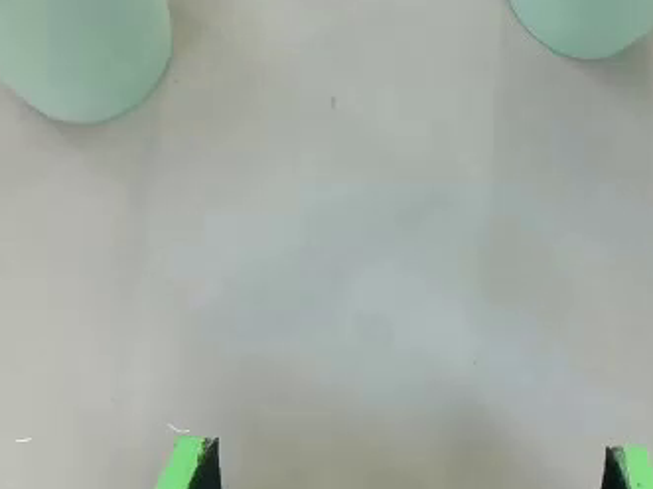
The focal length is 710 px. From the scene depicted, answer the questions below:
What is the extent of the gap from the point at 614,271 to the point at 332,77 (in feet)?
0.452

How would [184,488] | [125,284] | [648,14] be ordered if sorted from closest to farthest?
[184,488]
[648,14]
[125,284]

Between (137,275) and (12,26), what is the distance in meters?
0.116

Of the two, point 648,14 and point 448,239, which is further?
point 448,239

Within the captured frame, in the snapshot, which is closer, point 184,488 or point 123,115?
point 184,488

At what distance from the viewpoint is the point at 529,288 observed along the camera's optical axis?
0.874 feet

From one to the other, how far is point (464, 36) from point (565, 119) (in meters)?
0.054

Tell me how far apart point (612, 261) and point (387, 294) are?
0.308 ft

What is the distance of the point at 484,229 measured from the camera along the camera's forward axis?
0.269 metres

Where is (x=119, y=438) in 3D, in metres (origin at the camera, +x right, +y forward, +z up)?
(-0.077, 0.249, -0.072)

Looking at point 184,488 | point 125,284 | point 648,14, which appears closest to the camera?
point 184,488

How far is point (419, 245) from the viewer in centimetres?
26.6

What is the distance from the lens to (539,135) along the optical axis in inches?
10.87

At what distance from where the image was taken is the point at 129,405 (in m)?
0.251

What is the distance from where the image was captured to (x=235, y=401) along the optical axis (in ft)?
0.832

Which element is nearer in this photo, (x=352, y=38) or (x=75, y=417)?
(x=75, y=417)

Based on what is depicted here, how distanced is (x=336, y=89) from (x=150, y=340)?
0.119m

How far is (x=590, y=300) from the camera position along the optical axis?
26.7cm

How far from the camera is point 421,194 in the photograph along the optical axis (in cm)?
26.9

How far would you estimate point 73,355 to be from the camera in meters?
0.252

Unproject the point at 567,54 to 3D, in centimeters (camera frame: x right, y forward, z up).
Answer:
(10.1, 27.9, 8.1)

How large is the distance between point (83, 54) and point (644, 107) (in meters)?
0.226

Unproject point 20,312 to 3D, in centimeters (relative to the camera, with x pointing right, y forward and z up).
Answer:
(-11.7, 25.3, -2.6)
